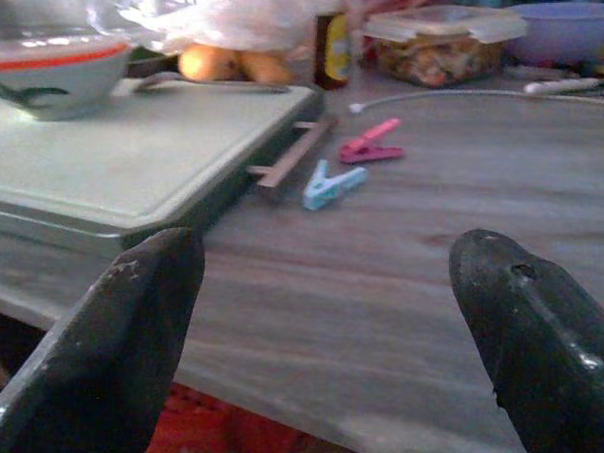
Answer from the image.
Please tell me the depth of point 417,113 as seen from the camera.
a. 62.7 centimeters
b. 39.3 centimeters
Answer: b. 39.3 centimeters
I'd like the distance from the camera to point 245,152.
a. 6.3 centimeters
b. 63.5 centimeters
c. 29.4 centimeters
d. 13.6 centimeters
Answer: c. 29.4 centimeters
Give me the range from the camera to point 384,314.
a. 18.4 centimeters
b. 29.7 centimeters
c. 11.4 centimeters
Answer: a. 18.4 centimeters
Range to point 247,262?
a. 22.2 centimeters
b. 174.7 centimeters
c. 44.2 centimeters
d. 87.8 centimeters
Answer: a. 22.2 centimeters
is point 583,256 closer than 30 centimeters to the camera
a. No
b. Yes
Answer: b. Yes
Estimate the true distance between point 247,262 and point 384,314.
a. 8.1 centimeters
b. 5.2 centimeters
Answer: a. 8.1 centimeters
